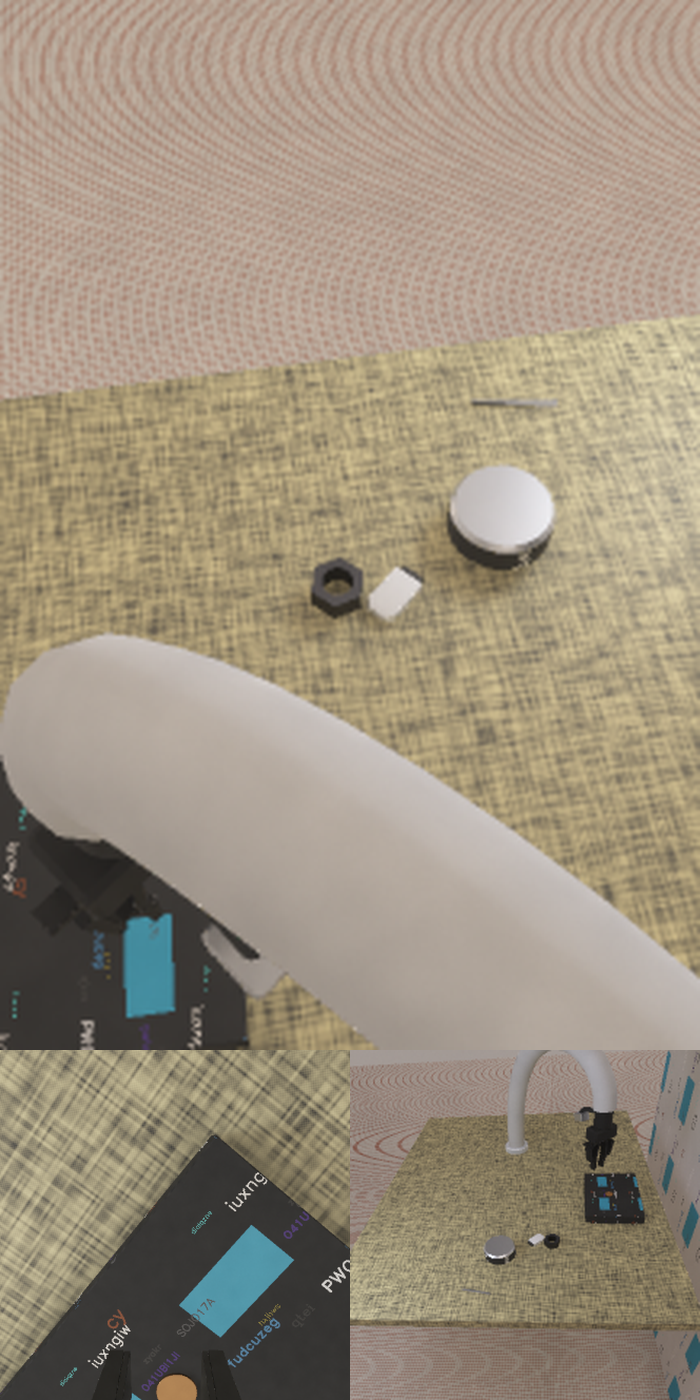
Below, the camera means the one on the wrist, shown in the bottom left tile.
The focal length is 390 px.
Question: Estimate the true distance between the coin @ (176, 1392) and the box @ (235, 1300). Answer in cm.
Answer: 6.2 cm

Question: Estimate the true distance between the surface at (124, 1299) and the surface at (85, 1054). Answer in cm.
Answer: 13.0 cm

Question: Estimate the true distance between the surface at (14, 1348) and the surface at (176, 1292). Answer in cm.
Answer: 11.8 cm

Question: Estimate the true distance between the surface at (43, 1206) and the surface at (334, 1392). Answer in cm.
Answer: 19.2 cm

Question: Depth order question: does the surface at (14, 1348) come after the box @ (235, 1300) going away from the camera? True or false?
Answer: True

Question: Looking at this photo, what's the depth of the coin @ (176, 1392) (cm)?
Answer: 21.4 cm

